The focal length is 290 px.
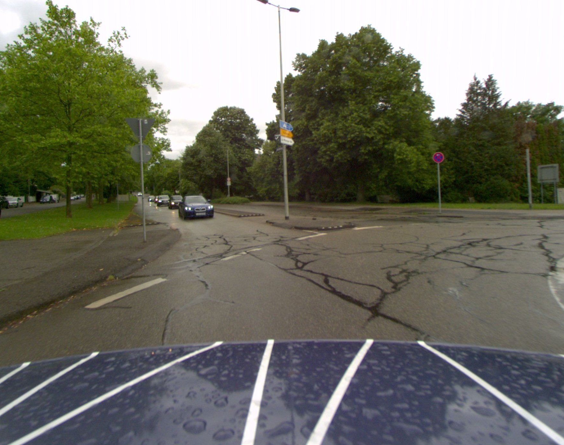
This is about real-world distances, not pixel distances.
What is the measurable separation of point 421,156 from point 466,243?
14847 mm

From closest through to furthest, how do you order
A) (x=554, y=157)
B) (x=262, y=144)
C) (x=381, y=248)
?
(x=381, y=248), (x=554, y=157), (x=262, y=144)

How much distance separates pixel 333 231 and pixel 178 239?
5524mm

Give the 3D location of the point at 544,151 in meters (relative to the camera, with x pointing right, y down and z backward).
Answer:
(28.63, -7.92, -32.52)

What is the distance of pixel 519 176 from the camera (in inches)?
1142

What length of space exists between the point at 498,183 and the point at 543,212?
13.9 meters

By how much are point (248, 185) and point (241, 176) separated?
9.02ft

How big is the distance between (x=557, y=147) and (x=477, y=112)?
12.5 m

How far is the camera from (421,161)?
22865mm

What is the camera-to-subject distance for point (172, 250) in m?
8.56

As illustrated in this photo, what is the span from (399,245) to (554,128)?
126ft

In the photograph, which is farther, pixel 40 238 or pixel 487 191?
pixel 487 191

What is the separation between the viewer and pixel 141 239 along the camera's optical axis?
10192 millimetres

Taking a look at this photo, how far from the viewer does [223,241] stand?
9.91 meters

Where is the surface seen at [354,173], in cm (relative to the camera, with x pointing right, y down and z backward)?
(677, -465, -2740)

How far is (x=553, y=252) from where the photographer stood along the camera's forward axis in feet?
23.7

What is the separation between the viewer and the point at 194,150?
48.1m

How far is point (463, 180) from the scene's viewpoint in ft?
98.3

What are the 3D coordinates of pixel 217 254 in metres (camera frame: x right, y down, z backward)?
(-1.74, 0.84, -7.92)

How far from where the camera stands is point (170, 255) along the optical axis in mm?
7916

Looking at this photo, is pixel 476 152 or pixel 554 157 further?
pixel 554 157

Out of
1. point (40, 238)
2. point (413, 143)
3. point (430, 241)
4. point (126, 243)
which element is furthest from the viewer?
point (413, 143)
